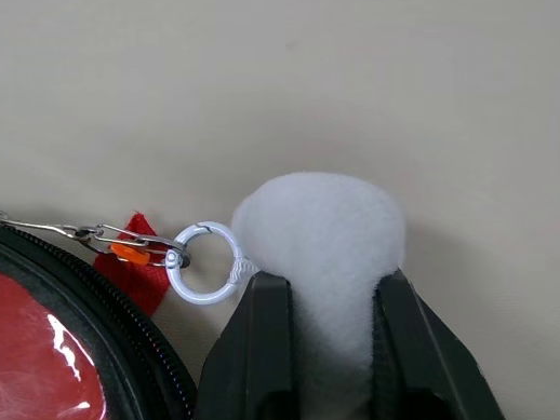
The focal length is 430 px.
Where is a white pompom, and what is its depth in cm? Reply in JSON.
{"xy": [318, 258], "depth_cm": 7.5}
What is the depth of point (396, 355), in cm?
6.2
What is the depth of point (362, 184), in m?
0.08
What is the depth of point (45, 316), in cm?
12.0
